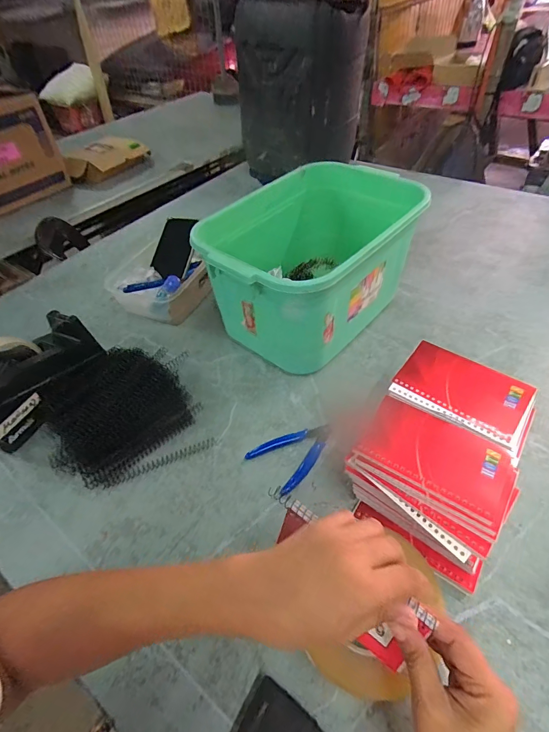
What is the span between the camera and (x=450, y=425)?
14.94 inches

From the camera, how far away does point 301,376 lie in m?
0.574

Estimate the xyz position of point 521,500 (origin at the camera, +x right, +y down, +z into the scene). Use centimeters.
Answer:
(28.9, 15.7, 42.6)

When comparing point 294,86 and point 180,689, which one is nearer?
point 180,689

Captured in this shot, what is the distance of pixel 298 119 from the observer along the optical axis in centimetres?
92.0

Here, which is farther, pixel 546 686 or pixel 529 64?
pixel 529 64

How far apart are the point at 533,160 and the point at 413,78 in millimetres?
828

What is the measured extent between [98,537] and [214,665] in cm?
19.7

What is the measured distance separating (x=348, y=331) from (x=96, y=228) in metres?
1.455

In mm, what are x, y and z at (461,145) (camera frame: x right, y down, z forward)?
(908, -1071, 1771)

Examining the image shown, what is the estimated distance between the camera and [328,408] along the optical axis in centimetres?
52.9

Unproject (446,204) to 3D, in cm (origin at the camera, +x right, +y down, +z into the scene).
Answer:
(44.5, -41.8, 94.2)

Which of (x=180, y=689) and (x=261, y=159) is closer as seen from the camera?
(x=180, y=689)

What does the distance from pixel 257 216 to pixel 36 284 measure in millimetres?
604

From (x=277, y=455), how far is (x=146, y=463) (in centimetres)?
18.0

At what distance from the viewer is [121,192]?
170.9cm

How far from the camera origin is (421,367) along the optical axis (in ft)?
1.435

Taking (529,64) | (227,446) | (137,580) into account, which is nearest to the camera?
(137,580)

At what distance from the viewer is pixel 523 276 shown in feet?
2.332

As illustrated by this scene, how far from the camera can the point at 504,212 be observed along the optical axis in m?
0.879

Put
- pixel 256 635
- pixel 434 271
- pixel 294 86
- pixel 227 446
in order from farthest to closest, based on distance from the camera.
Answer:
1. pixel 294 86
2. pixel 434 271
3. pixel 227 446
4. pixel 256 635

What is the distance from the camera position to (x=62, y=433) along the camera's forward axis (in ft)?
1.652

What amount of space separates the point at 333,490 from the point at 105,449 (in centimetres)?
31.6
